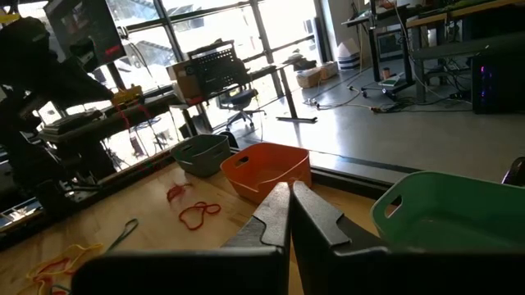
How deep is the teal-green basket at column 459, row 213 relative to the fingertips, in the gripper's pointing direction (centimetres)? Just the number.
13.5
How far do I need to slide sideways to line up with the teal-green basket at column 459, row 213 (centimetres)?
18.7 to the right
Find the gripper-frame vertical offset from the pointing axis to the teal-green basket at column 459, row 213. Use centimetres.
10.3 down
